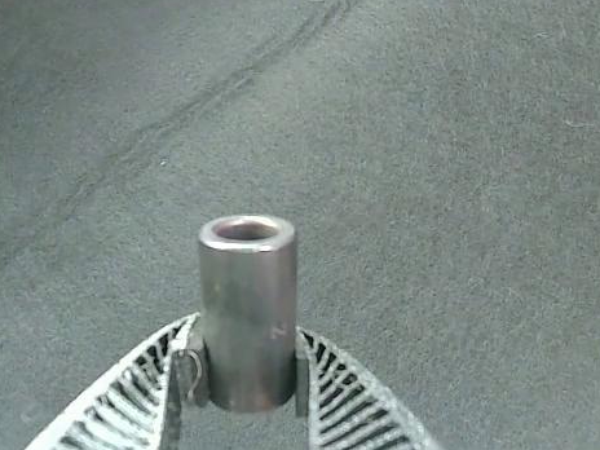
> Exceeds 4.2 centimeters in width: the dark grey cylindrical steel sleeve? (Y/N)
N.
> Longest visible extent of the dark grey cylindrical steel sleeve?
4.1 centimeters.
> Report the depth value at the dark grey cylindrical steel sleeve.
11.1 centimeters.
